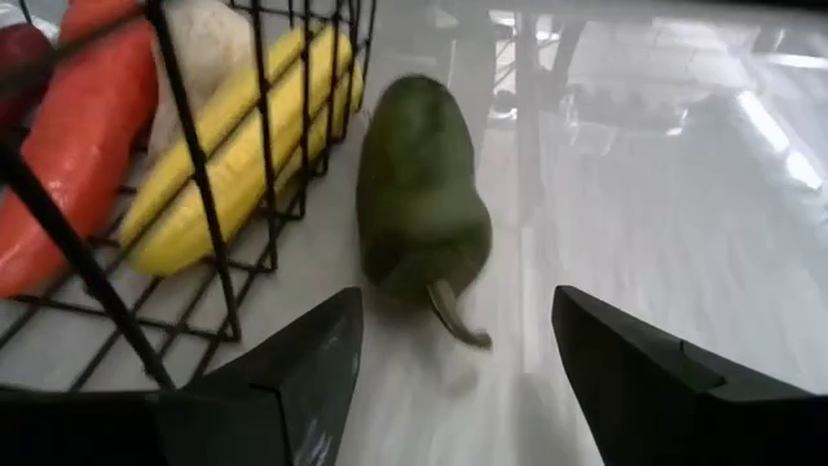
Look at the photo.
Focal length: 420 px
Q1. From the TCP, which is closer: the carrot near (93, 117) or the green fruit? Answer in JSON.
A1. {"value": "green fruit"}

